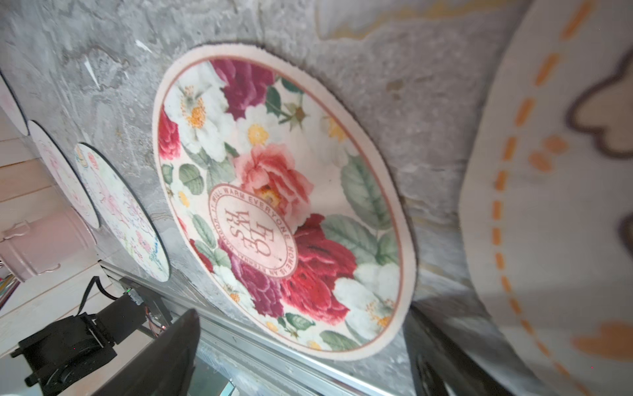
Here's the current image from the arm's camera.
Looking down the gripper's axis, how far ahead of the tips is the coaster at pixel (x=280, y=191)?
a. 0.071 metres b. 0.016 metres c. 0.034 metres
c. 0.034 metres
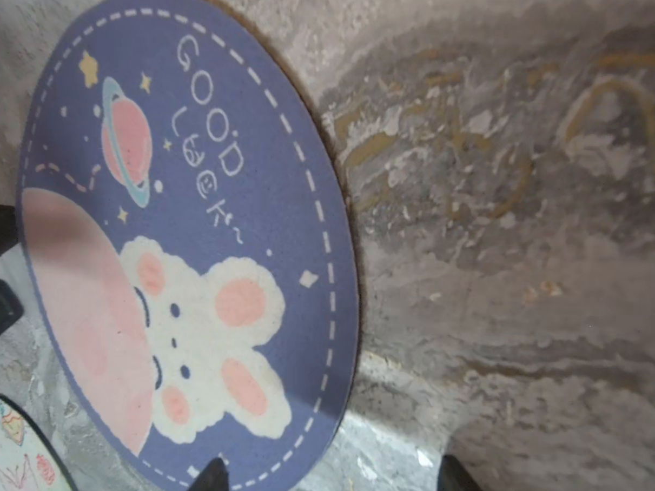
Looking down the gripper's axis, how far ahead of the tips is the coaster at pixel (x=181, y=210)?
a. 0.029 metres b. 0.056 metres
b. 0.056 metres
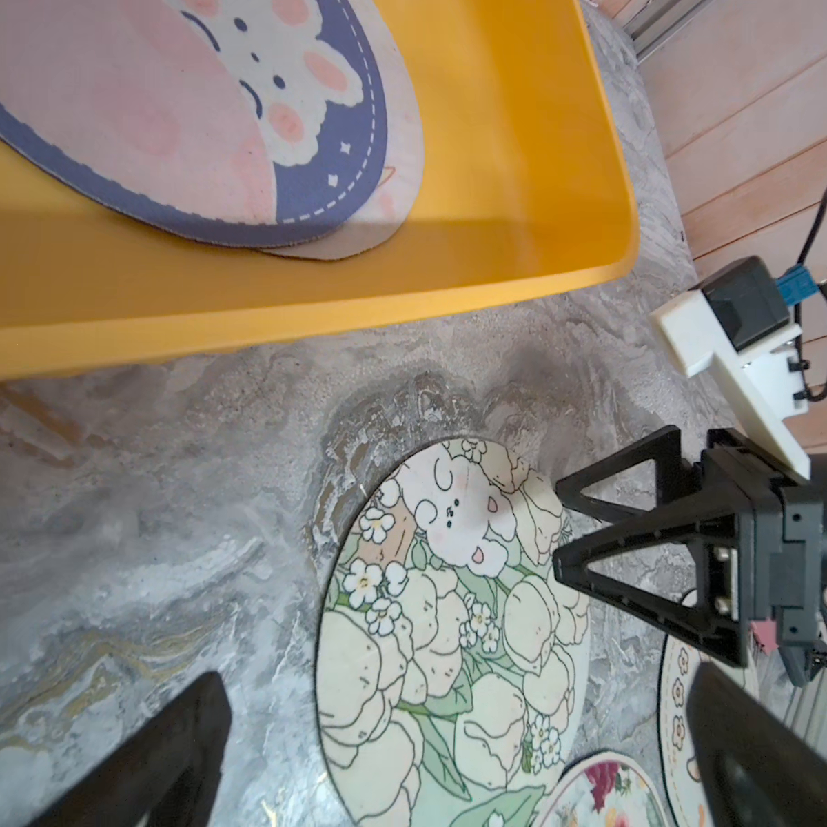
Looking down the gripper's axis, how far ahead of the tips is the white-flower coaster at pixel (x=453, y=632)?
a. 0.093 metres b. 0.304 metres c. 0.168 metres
a. 0.093 metres
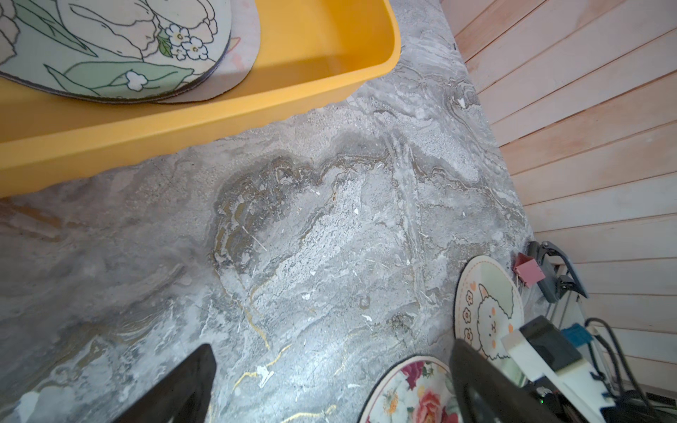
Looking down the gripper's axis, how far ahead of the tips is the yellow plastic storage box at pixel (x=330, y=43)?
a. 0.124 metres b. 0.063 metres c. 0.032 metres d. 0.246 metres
d. 0.246 metres
